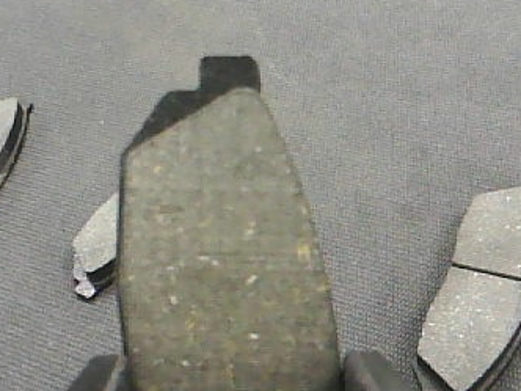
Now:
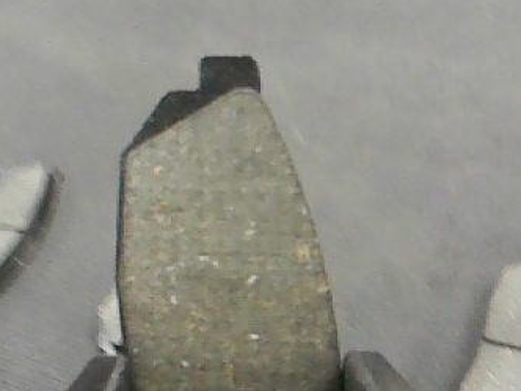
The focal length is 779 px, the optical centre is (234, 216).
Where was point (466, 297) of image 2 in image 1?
[437, 225]
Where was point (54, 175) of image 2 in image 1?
[23, 106]
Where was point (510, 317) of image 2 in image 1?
[478, 243]
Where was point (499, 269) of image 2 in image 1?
[469, 197]
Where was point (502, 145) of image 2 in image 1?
[476, 77]
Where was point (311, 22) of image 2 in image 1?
out of view
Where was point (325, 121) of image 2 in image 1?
[300, 54]
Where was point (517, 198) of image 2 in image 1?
[488, 129]
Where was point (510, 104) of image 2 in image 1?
[485, 36]
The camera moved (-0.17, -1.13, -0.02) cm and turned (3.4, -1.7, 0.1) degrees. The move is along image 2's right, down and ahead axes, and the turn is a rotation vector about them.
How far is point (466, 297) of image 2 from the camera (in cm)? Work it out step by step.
In image 1: (437, 225)
Lens distortion: small
Without the rotation = (437, 225) rotated by (-3.4, 1.7, -0.1) degrees = (462, 271)
Parallax in y = 271 − 297 = -26 px
Pixels from centre = 271 − 216 = 55 px
Depth = (focal length × move down − pixels from centre × move ahead) ÷ parallax = (779 × (-1.13) − 55 × (-0.02)) ÷ (-26) = (-880.27 − (-1.1)) ÷ (-26) = -879.17 ÷ (-26) = 33.8 cm
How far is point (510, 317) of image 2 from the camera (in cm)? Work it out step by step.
In image 1: (478, 243)
Lens distortion: small
Without the rotation = (478, 243) rotated by (-3.4, 1.7, -0.1) degrees = (505, 289)
Parallax in y = 289 − 317 = -28 px
Pixels from centre = 289 − 216 = 73 px
Depth = (focal length × move down − pixels from centre × move ahead) ÷ parallax = (779 × (-1.13) − 73 × (-0.02)) ÷ (-28) = (-880.27 − (-1.46)) ÷ (-28) = -878.81 ÷ (-28) = 31.4 cm
